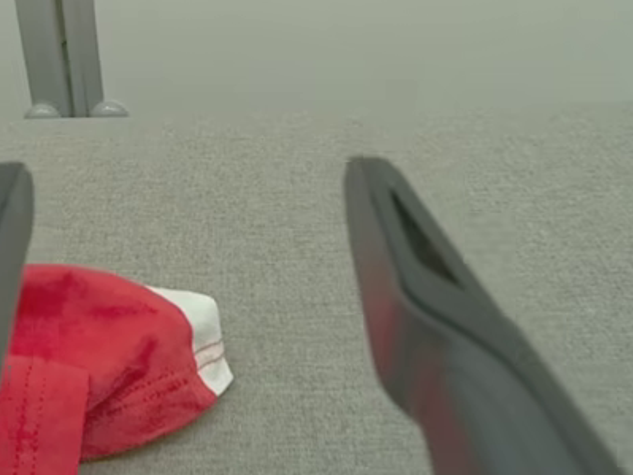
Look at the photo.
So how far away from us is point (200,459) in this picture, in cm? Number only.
25.8

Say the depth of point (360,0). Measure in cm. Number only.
73.0

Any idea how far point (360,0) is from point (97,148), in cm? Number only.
38.8

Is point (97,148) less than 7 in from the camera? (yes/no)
No

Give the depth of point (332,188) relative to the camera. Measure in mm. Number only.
397

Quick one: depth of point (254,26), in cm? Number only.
73.4

